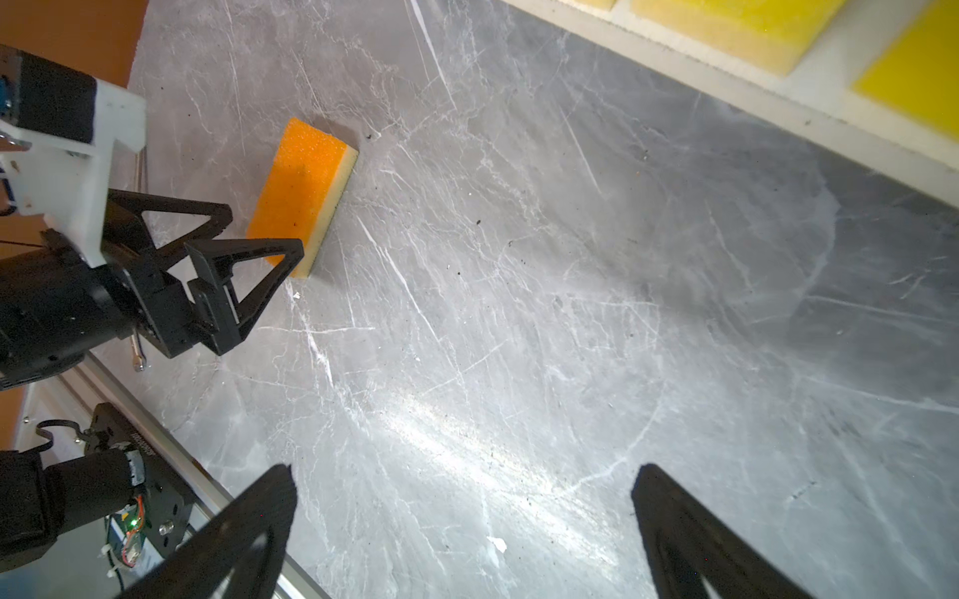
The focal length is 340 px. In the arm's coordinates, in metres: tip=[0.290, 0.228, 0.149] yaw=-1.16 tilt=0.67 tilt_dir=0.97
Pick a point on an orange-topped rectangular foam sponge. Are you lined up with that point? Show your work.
Orange-topped rectangular foam sponge: pixel (314, 160)
Spot straight below the gripper: (546, 391)
Error right in the picture ≈ -0.185 m
Error up in the picture ≈ 0.170 m
Picture right, in the arm's axes = (cos(yaw), sin(yaw)) = (cos(-1.16), sin(-1.16)) = (0.399, -0.917)
Picture up, in the arm's axes = (-sin(yaw), cos(yaw)) = (0.917, 0.399)
Move = error right × picture right + error up × picture up = -0.185 × (0.399, -0.917) + 0.170 × (0.917, 0.399) = (0.082, 0.237) m
New position = tip + move = (0.290, 0.228) + (0.082, 0.237) = (0.372, 0.465) m
Length of the move = √(0.082² + 0.237²) = 0.251 m
Lined up (within 0.02 m)? 0.251 ≥ 0.02, so no
